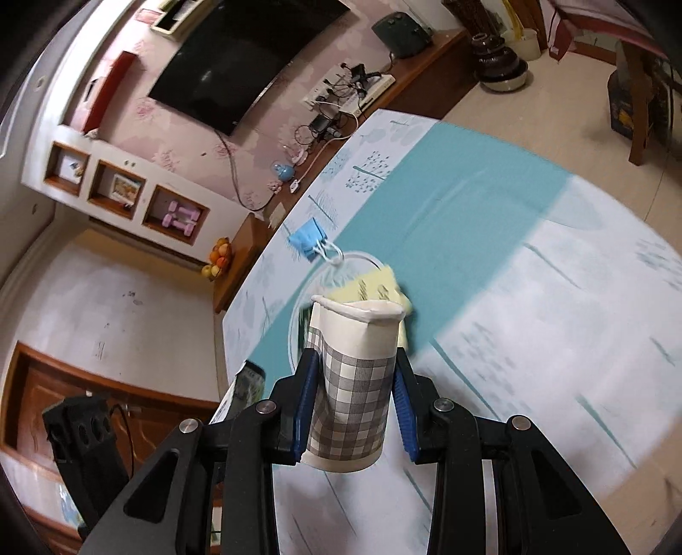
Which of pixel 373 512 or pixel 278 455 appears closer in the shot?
pixel 278 455

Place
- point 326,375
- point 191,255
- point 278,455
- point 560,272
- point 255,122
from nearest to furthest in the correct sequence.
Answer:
point 278,455, point 326,375, point 560,272, point 255,122, point 191,255

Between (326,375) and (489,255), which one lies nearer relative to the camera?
(326,375)

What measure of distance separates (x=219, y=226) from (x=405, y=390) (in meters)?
1.792

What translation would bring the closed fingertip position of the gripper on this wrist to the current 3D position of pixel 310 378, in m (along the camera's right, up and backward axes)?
(-0.017, 0.004, 0.035)

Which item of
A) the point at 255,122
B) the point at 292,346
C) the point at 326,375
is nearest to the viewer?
the point at 326,375

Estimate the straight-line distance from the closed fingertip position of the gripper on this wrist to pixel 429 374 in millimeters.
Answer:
129

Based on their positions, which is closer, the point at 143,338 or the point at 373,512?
the point at 373,512

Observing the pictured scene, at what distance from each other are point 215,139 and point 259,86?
427 mm

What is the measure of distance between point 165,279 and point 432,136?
3297 mm

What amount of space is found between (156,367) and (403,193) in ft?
8.224

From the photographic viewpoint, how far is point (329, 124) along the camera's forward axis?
1.267 metres

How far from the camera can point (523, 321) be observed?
0.184 m

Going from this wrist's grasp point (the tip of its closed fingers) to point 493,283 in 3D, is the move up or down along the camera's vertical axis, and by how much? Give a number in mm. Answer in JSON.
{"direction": "up", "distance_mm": 44}

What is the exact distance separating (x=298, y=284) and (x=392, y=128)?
32.2 cm

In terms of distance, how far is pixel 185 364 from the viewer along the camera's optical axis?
211.0cm

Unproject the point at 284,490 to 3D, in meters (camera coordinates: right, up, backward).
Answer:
(-0.100, -0.295, -0.298)

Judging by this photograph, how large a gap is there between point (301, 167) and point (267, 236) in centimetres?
47.1

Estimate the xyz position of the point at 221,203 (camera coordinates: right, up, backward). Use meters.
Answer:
(-0.844, 0.568, -1.488)

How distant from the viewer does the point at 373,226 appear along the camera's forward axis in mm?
348

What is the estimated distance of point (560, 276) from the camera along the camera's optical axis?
0.555 feet

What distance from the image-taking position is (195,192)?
4.455 ft

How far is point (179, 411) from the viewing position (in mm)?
1734

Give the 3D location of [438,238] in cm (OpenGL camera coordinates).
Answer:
(9.4, 5.8, -27.0)

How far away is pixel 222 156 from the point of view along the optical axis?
1.355 meters

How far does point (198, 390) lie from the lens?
202.8 cm

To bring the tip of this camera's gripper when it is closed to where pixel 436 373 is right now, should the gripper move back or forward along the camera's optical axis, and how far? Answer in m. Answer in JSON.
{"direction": "forward", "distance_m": 0.096}
